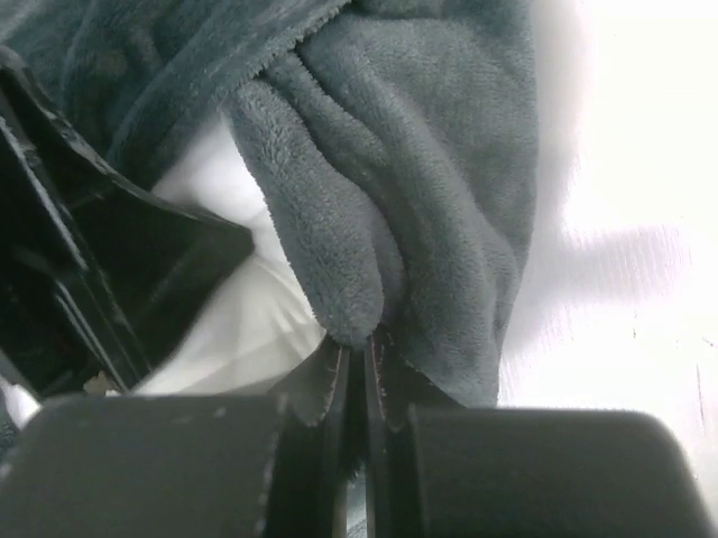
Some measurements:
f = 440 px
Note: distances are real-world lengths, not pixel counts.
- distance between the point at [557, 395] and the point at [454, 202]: 13cm
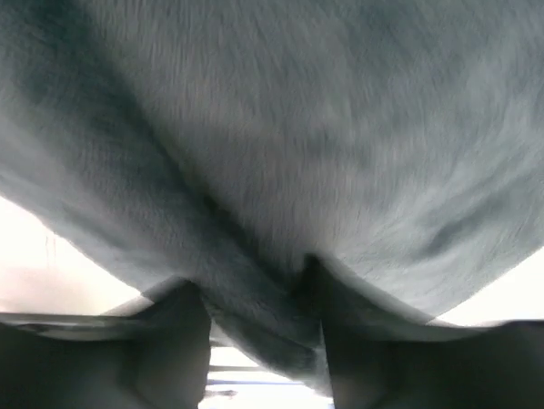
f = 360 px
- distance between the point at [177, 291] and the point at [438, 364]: 7cm
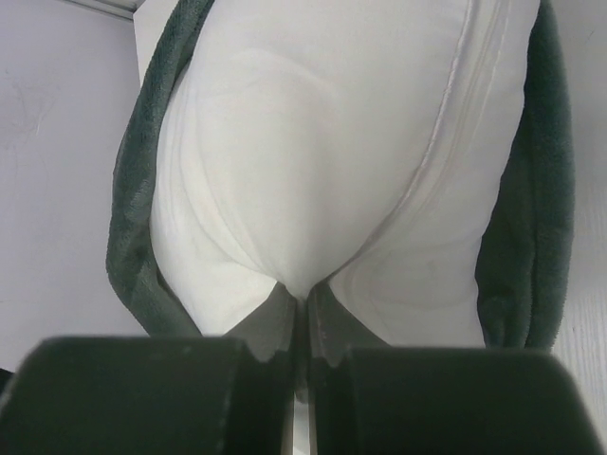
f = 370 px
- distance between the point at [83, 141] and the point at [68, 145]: 3cm
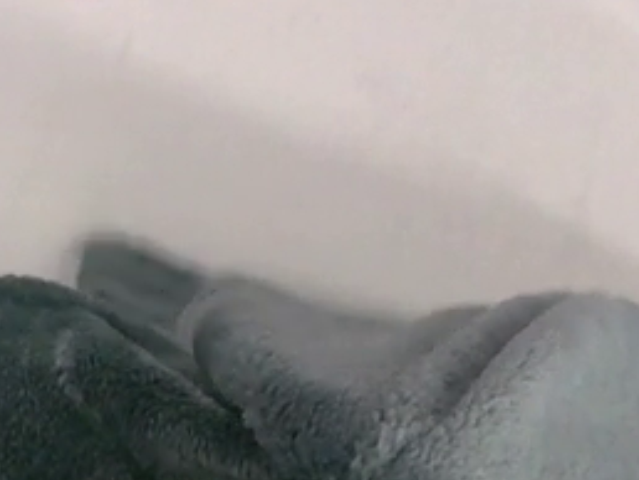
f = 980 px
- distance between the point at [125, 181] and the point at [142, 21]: 9cm
